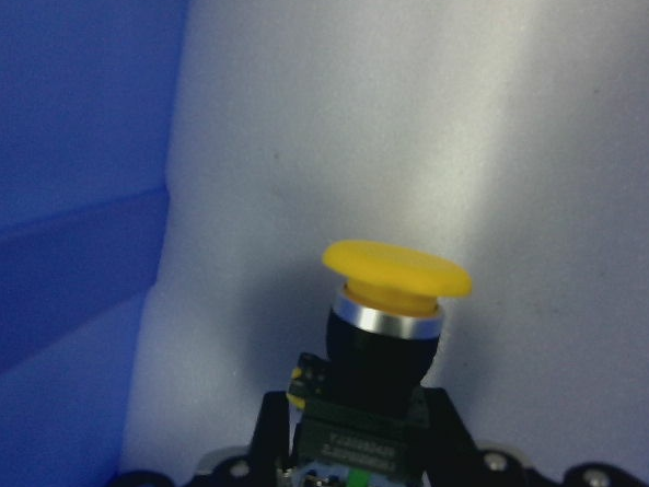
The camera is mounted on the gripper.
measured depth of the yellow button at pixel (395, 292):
13.0 centimeters.
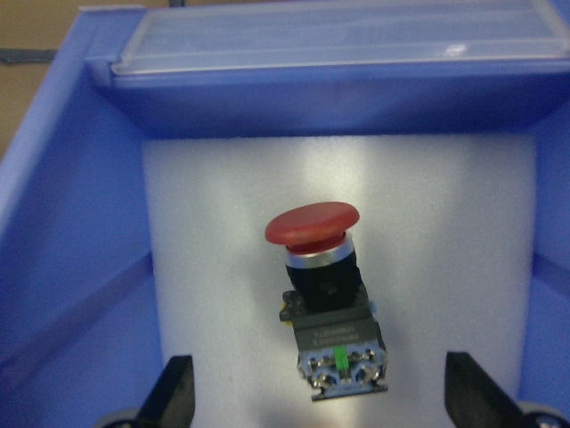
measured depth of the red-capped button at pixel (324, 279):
17.6 centimeters.
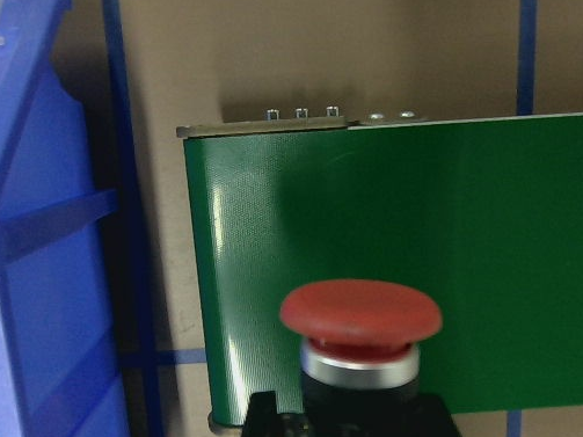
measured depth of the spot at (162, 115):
32.3 centimeters.
